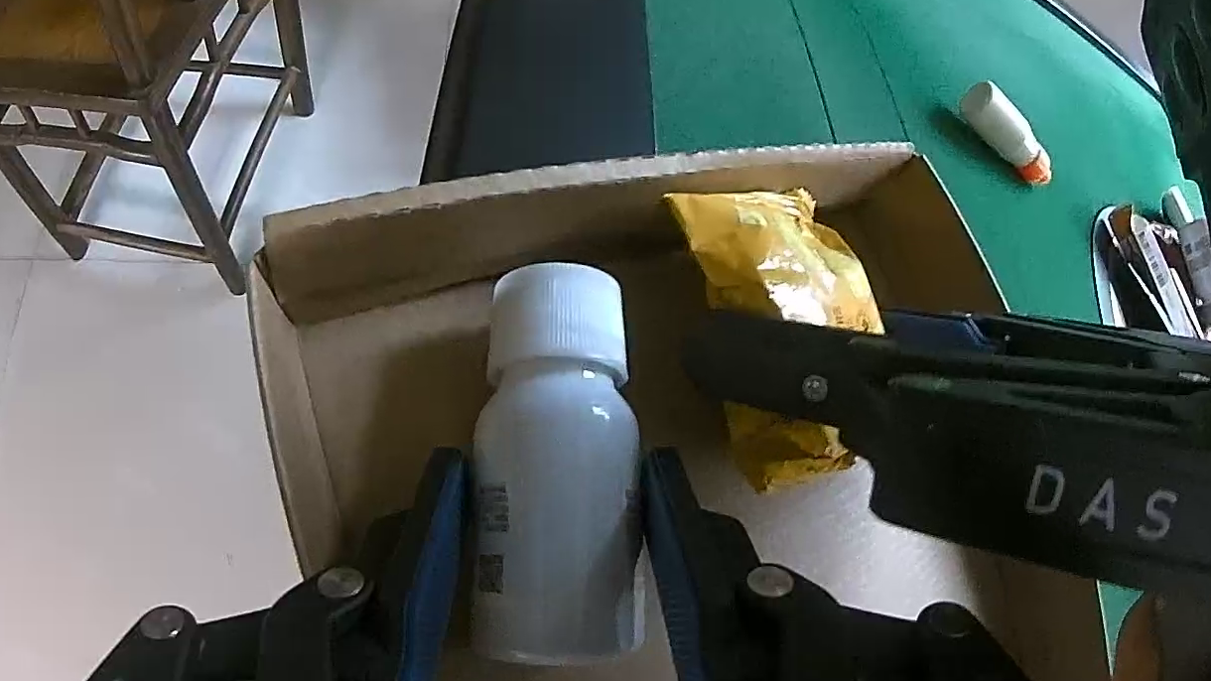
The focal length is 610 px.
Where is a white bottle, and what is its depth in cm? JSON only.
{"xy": [558, 489], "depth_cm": 10.1}
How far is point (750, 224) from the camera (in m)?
0.131
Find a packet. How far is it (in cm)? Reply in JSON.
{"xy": [775, 284], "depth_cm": 12.6}
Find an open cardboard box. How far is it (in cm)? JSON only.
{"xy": [586, 199], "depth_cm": 13.3}
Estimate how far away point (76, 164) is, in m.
0.871
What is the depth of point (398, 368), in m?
0.135
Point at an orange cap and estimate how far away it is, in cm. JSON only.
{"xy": [1034, 169], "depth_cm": 25.0}
